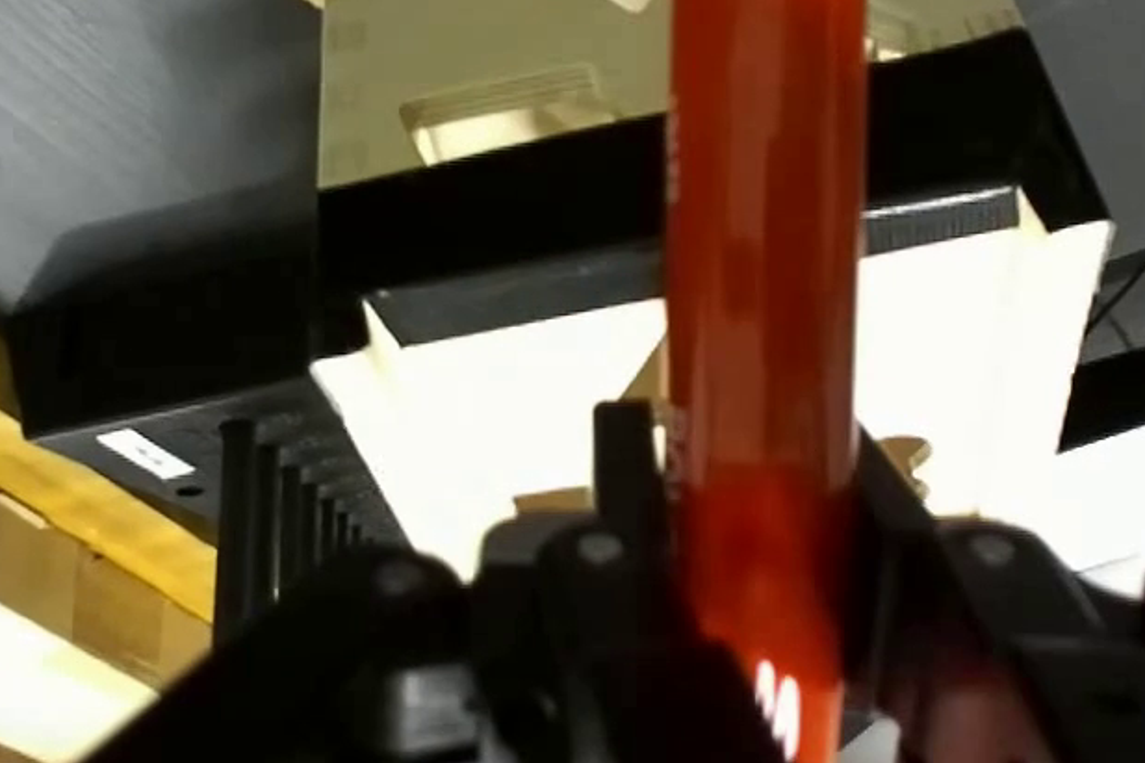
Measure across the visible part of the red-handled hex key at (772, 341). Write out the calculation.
True size ≈ 1.9 cm
Opposite edges: (669, 338), (852, 344)
Size in the image = √((852 - 669)² + (344 - 338)²) = 183 px
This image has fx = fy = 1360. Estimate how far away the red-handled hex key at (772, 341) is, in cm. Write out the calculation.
Distance from the camera = focal length · true size / size in the image = 1360 · 1.9 / 183 = 14.1 cm
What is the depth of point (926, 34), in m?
0.257
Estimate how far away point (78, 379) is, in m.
0.444
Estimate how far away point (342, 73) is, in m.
0.299
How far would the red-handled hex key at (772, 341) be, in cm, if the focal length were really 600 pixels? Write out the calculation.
Distance from the camera = focal length · true size / size in the image = 600 · 1.9 / 183 = 6.2 cm
